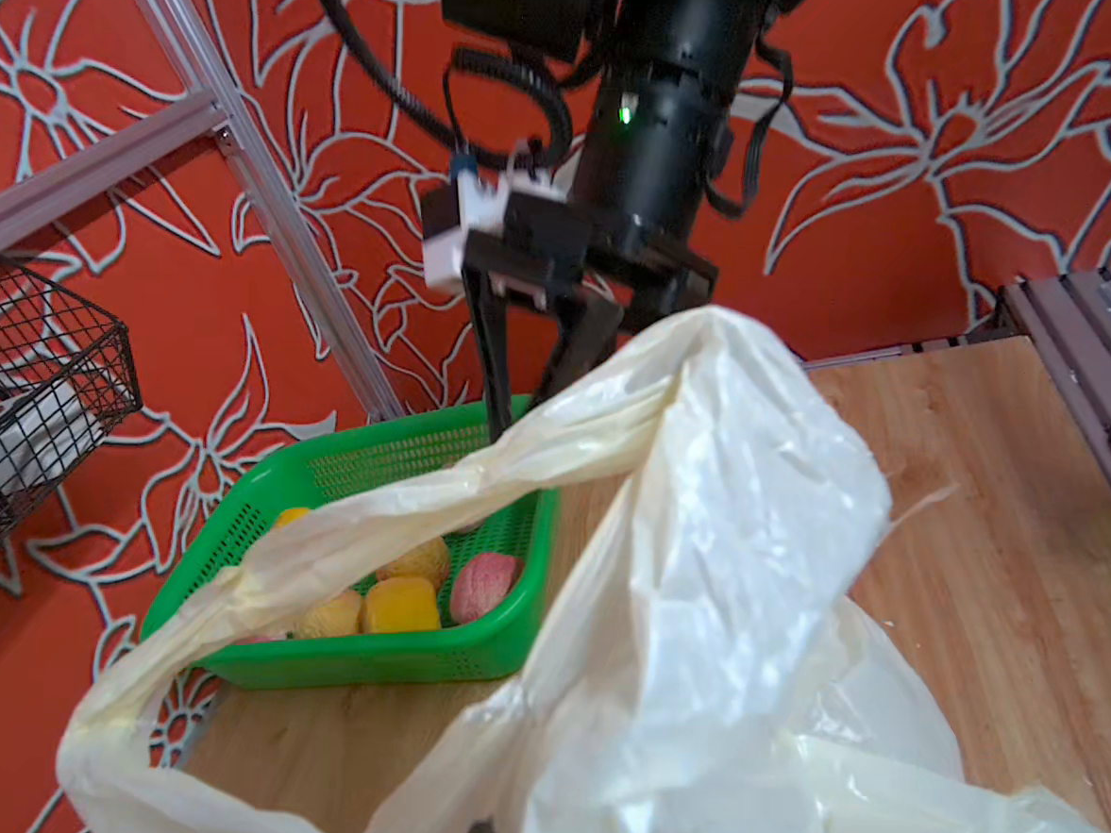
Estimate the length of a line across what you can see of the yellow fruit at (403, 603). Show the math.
Physical size ≈ 5.8 cm
Edge pixels: (364, 606), (436, 602)
Size in pixels = √((436 - 364)² + (606 - 602)²) = 72 px
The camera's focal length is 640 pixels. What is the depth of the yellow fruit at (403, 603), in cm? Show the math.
Distance = focal length × physical size / size in pixels = 640 × 5.8 / 72 = 51.6 cm
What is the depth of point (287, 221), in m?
0.754
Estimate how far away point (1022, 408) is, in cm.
50.3
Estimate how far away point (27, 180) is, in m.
0.498
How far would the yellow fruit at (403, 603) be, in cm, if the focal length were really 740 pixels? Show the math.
Distance = focal length × physical size / size in pixels = 740 × 5.8 / 72 = 59.6 cm
